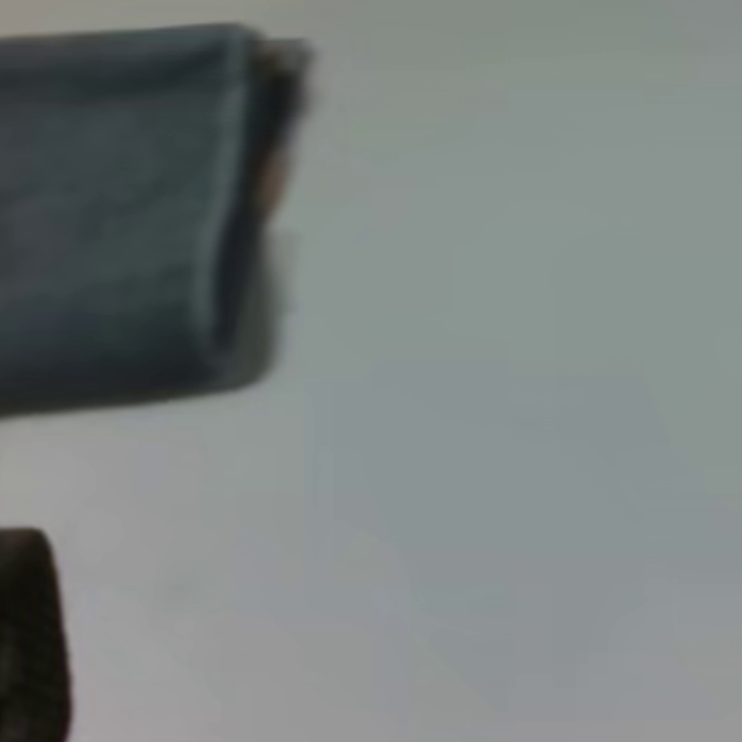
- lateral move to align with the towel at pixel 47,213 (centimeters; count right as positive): -16.6
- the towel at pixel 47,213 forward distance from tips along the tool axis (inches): 14.4
